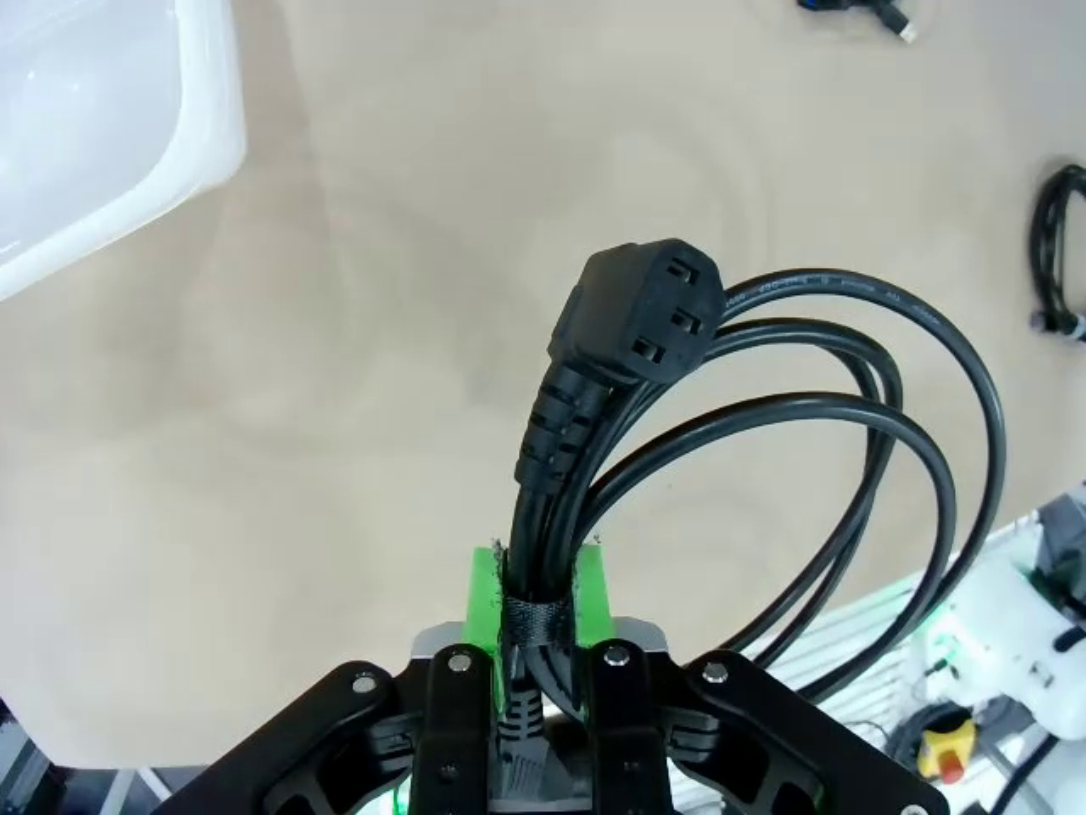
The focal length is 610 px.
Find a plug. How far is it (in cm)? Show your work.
Position in the image: (642, 309)
Endpoints: (612, 387), (671, 240)
Apparent size = √((671 − 612)² + (387 − 240)²) = 158 px
True size ≈ 3.2 cm
Depth = focal length × true size ÷ apparent size = 610 × 3.2 ÷ 158 = 12.4 cm
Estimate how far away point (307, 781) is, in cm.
7.8
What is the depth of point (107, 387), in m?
0.288
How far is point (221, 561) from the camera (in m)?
0.328
